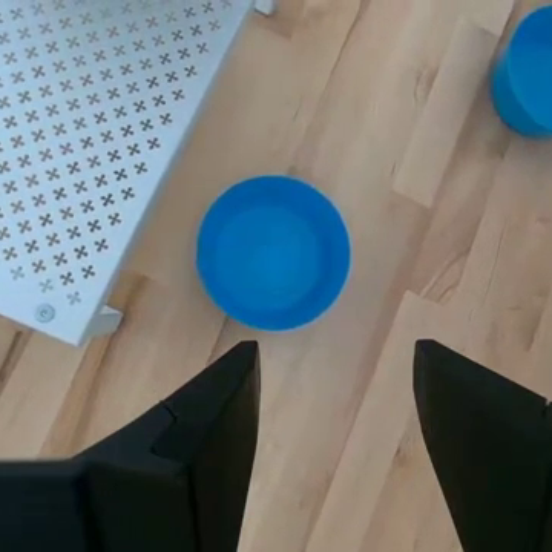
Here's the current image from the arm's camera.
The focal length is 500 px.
Prompt: After going 21 cm forward, am I still short of the blue bowl @ (272, 247)?
A) No B) Yes
Response: B

